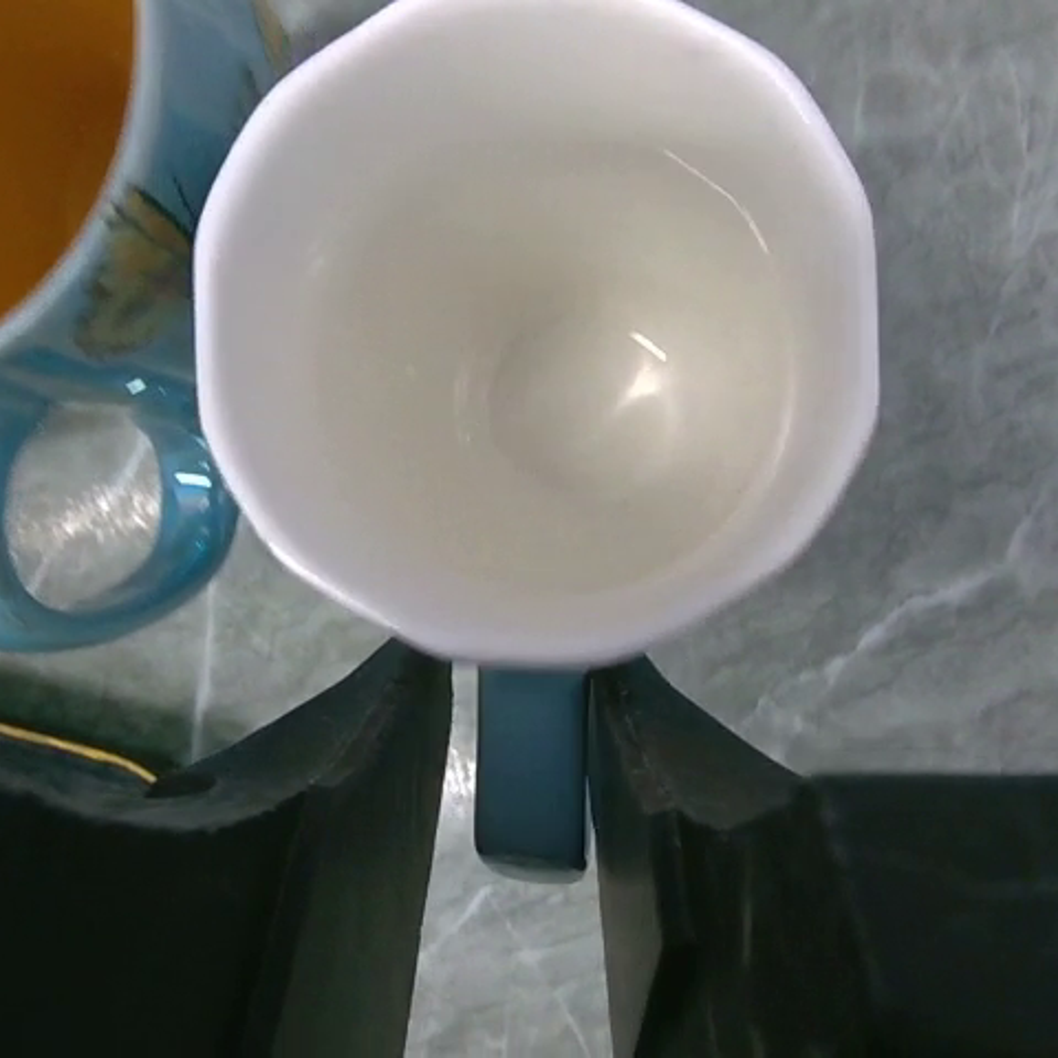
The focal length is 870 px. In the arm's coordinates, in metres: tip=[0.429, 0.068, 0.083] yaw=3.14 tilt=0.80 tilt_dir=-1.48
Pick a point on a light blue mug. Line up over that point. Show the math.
Light blue mug: at (100, 336)
Going straight down, the gripper lands at: (514, 631)
Error right in the image ≈ -0.051 m
Error up in the image ≈ 0.047 m
Image right, in the arm's axes = (cos(yaw), sin(yaw)) = (cos(3.14), sin(3.14)) = (-1.000, 0.002)
Image up, in the arm's axes = (-sin(yaw), cos(yaw)) = (-0.002, -1.000)
Move = error right · image right + error up · image up = -0.051 · (-1.000, 0.002) + 0.047 · (-0.002, -1.000) = (0.051, -0.047) m
Target = tip + move = (0.429, 0.068) + (0.051, -0.047) = (0.480, 0.021) m
Length of the move = √(0.051² + (-0.047)²) = 0.069 m
Lined up before the move (within 0.02 m)? 0.069 ≥ 0.02, so no
